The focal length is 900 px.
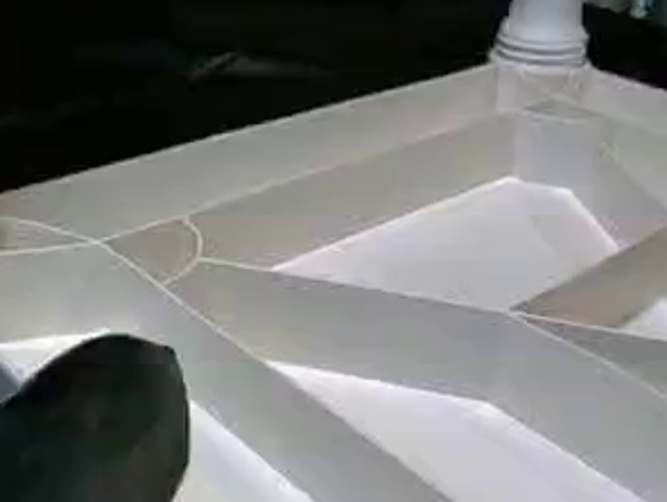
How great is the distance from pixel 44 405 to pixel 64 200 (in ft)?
0.84

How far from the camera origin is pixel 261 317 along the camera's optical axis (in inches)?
11.17

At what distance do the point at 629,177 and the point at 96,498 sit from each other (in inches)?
12.42

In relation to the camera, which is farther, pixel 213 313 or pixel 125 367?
pixel 213 313

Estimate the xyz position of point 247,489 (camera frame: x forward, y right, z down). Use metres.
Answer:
(0.236, -0.023, 0.063)

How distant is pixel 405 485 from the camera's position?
0.20 m

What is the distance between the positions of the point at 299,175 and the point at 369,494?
0.618 ft

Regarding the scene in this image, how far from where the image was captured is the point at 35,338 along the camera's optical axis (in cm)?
28.9

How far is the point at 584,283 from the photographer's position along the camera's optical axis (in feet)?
0.93

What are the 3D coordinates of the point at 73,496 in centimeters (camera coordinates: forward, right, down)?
(7.1, -2.0, 1.9)

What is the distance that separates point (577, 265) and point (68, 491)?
30.4cm

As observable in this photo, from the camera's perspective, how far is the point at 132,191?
0.34 metres

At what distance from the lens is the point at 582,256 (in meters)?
0.36

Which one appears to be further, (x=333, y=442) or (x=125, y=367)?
(x=333, y=442)

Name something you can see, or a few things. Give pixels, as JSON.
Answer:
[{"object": "white X-ribbed underside", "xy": [489, 335]}]

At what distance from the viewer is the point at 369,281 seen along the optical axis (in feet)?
1.12

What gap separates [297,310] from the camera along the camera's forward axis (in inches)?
11.01

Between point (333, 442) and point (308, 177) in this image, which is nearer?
point (333, 442)
